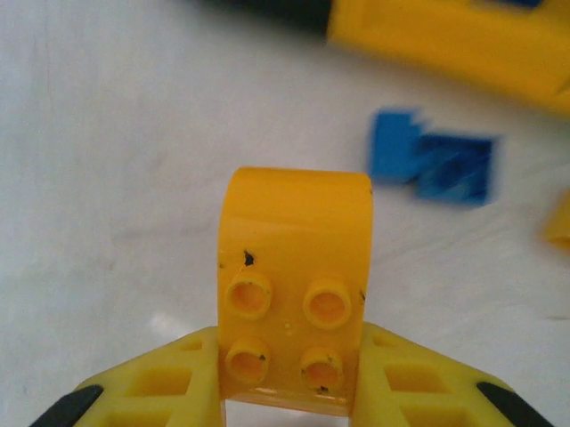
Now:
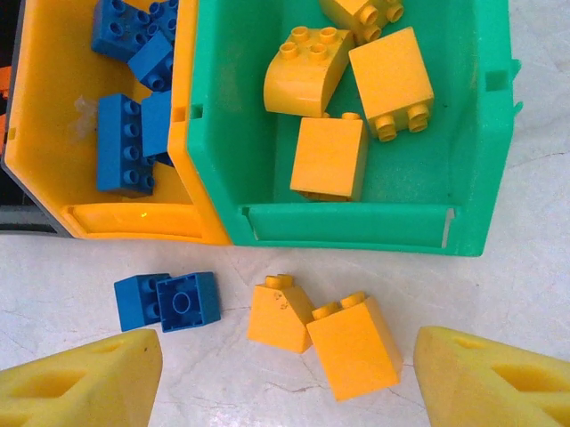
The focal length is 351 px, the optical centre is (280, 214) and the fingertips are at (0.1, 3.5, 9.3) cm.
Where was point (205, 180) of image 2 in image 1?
out of view
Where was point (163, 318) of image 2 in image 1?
[430, 180]
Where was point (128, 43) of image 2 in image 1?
out of view
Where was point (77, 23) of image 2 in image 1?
out of view
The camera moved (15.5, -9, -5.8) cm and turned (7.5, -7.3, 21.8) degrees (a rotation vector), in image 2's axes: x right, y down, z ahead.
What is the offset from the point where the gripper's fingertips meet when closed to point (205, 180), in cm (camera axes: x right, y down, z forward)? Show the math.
Same point in image 1: out of view, so can't triangulate
Depth by eye ≈ 15.9 cm
Right of the camera = (x - centre x) · depth / focal length = (205 - 280) · 15.9 / 351 = -3.4 cm
Down from the camera = (y - centre y) · depth / focal length = (180 - 214) · 15.9 / 351 = -1.5 cm
From the fingertips = (right, down, depth) - fingertips = (-3.4, -1.5, 15.9) - (0.1, 3.5, 9.3) = (-3.5, -5.0, 6.6) cm
Between the fingers? no
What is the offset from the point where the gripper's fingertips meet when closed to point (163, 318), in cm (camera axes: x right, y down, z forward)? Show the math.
Same point in image 1: (430, 180)
Lens distortion: small
Without the rotation = (430, 180) rotated by (-7.5, 7.3, -21.8) degrees = (466, 160)
Parallax in x = 466 - 163 = 303 px
Pixels from centre = 466 - 280 = 186 px
Depth = (focal length · move right - pixels from centre · move ahead) / parallax = (351 · 15.5 - 186 · (-5.8)) / 303 = (5440.5 - (-1078.8)) / 303 = 6519.3 / 303 = 21.5 cm
Right of the camera = (x - centre x) · depth / focal length = (163 - 280) · 21.5 / 351 = -7.2 cm
Down from the camera = (y - centre y) · depth / focal length = (318 - 214) · 21.5 / 351 = 6.4 cm
From the fingertips = (right, down, depth) - fingertips = (-7.2, 6.4, 21.5) - (0.1, 3.5, 9.3) = (-7.3, 2.9, 12.2) cm
Between the fingers? no
